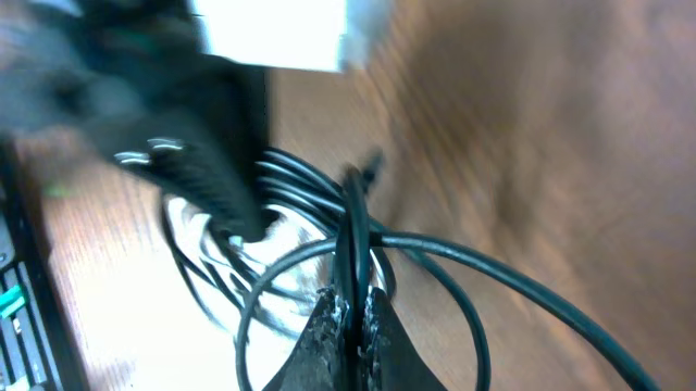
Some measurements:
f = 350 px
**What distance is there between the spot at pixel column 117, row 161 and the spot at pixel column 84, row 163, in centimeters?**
~34.3 cm

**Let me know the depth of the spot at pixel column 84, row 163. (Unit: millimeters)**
~404 mm

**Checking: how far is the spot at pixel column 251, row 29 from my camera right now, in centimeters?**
~9.1 cm

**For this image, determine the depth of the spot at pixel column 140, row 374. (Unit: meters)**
~0.336 m

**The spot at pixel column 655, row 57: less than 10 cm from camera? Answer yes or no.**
no

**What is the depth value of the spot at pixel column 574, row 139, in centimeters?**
~29.8 cm

